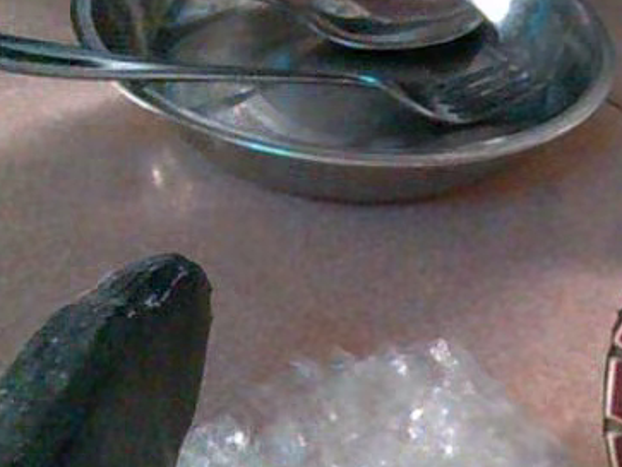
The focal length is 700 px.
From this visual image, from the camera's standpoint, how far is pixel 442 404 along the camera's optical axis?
11.9 centimetres

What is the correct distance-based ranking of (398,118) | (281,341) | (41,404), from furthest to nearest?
(398,118) → (281,341) → (41,404)

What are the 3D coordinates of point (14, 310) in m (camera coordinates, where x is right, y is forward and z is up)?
(-0.068, 0.167, -0.018)

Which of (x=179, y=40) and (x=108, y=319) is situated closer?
(x=108, y=319)

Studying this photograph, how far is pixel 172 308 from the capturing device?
8.9 cm

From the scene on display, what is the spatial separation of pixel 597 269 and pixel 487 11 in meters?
0.117

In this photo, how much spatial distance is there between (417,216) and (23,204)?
106 millimetres

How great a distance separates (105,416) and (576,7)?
0.214 m

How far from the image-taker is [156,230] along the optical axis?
18.7cm

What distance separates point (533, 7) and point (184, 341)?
200mm

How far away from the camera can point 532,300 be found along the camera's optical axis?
17.2 centimetres

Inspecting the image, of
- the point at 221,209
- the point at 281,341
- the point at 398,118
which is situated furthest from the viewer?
the point at 398,118

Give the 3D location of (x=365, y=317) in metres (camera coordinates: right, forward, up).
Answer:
(0.013, 0.166, -0.020)

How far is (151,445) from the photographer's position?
77 mm

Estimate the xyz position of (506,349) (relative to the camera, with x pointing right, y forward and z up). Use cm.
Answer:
(4.6, 16.0, -2.8)

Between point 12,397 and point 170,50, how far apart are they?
0.185 meters

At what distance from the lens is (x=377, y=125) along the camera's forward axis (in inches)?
8.72

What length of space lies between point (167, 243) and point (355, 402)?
0.075 metres

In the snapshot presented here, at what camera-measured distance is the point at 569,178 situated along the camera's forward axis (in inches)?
8.21

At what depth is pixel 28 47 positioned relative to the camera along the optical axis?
16.9cm

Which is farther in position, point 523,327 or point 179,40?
point 179,40

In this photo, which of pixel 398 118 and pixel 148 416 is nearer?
pixel 148 416

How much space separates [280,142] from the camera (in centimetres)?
16.8
